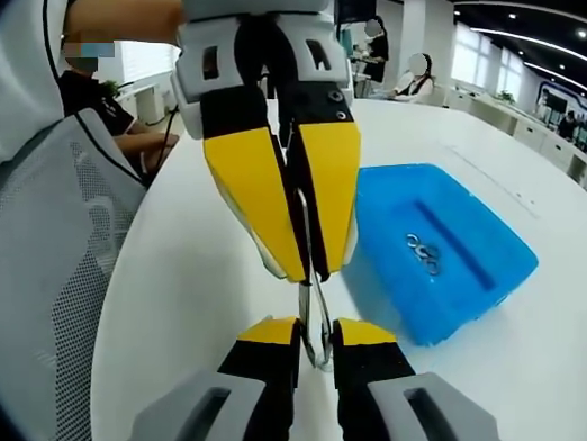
Prompt: Distance of the blue container at 487,275 from the lens?
a. 0.166 meters b. 0.084 meters
Response: a. 0.166 meters

Prompt: Relative to the camera, is pixel 472,42 farther off than the white table at 182,308?
a. Yes b. No
Response: a. Yes

Prompt: Compared with pixel 292,159, is pixel 354,305 farther from the camera?
a. Yes b. No
Response: a. Yes

Prompt: Guess how far pixel 463,380 is from the lens.
a. 0.104 meters b. 0.017 meters c. 0.057 meters d. 0.031 meters
Response: a. 0.104 meters

Prompt: 0.2 meters — is pixel 304,28 closer than that to the camera?
a. Yes b. No
Response: a. Yes

